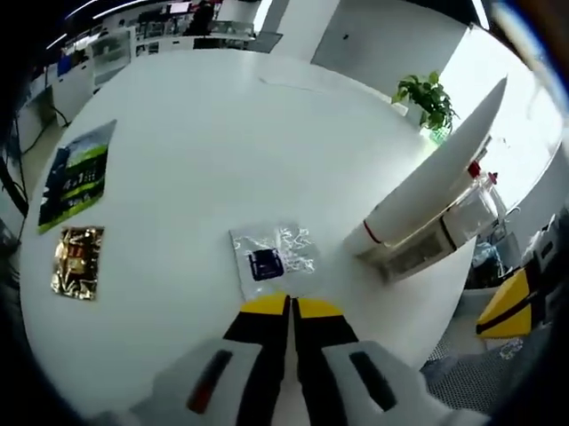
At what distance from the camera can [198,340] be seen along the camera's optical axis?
0.295 feet

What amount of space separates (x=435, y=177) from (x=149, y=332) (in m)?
0.20

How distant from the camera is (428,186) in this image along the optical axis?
0.293ft

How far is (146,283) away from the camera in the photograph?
0.10 m

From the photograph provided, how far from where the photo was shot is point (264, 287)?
0.12 metres

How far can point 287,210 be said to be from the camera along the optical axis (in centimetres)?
17.0

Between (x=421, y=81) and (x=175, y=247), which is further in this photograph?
(x=421, y=81)

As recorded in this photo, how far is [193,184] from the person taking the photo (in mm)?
153

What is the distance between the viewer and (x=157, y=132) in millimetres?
174

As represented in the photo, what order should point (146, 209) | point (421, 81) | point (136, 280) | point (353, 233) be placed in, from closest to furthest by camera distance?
point (136, 280) → point (146, 209) → point (353, 233) → point (421, 81)

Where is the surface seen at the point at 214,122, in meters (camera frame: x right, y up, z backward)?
(-0.097, 0.121, -0.215)

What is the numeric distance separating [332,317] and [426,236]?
9.5cm

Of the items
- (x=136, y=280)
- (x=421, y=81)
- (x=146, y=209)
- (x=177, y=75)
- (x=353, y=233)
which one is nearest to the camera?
(x=136, y=280)

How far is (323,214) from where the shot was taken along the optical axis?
18.2cm

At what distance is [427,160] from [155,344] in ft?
0.68

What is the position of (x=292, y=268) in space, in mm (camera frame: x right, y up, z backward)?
(3, -42, -140)

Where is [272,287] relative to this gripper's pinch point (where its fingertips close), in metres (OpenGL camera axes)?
(-0.008, -0.003, -0.002)

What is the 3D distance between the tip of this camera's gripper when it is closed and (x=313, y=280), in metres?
0.03

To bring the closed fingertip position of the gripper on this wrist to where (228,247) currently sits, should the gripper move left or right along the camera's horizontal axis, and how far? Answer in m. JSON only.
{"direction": "left", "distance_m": 0.041}

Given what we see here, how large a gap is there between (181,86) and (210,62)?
0.26 meters

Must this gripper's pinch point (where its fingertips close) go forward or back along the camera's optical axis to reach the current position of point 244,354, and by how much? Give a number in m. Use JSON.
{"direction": "back", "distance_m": 0.072}

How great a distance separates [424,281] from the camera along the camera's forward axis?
177 millimetres

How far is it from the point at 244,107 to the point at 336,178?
0.602 ft

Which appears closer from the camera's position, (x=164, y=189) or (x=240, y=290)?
(x=240, y=290)

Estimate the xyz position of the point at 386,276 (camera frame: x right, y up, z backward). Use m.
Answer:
(0.100, -0.064, -0.164)

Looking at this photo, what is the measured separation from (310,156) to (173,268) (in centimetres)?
19.7

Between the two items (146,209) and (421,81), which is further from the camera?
(421,81)
